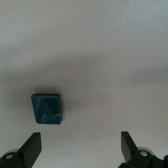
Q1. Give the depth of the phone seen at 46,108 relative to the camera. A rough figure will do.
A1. 35 cm

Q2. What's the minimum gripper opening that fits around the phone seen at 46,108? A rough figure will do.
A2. 7 cm

